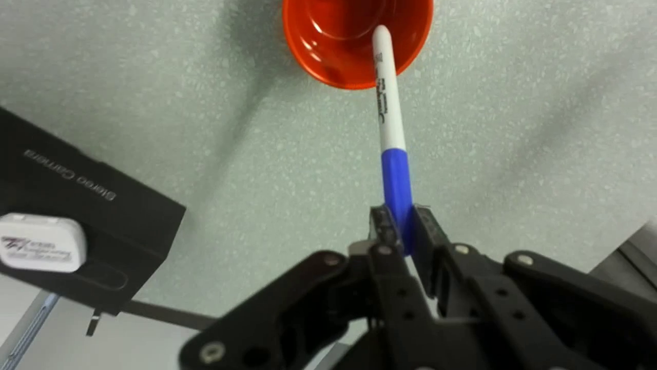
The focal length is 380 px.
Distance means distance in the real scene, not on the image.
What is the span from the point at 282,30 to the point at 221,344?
0.277 meters

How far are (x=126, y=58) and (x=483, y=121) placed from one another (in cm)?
32.6

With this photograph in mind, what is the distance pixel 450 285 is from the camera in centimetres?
11.8

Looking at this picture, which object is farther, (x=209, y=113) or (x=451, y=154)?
(x=451, y=154)

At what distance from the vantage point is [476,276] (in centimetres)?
10.5

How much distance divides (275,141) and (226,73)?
78 millimetres

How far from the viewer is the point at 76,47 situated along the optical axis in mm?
307

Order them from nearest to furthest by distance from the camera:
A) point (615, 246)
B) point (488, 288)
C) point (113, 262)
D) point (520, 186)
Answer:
point (488, 288), point (113, 262), point (520, 186), point (615, 246)

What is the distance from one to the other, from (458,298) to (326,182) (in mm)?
296

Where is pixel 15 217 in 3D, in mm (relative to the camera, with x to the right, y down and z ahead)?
(-248, 24, 298)

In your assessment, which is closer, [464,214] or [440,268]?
[440,268]

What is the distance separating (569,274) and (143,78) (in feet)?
1.108

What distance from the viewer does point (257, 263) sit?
47.0 centimetres

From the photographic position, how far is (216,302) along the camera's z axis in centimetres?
51.1

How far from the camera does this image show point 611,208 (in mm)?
444

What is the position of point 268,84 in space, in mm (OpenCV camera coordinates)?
(-54, -91, 335)

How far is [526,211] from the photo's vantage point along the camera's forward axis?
17.30 inches

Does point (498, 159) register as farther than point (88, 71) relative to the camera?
Yes

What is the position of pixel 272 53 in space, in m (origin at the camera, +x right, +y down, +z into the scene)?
(-0.048, -0.113, 0.319)

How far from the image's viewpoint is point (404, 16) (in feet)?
0.883

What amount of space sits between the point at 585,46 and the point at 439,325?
0.341m

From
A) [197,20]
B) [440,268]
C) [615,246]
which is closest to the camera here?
[440,268]

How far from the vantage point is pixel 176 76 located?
0.327 m
